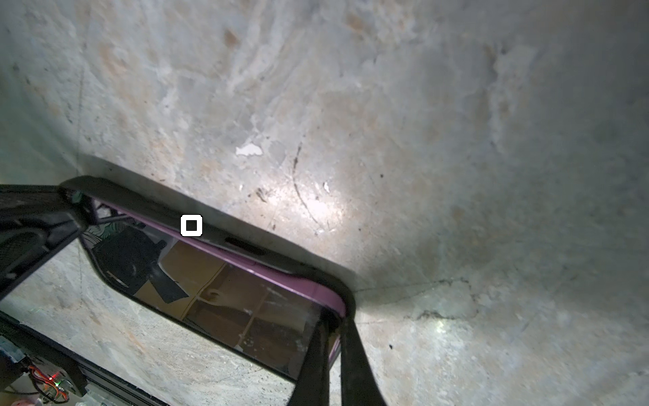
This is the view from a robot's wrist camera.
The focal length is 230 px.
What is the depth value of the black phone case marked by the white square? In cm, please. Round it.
10
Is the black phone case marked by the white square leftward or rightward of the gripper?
left
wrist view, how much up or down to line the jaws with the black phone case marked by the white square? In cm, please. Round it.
up: 3
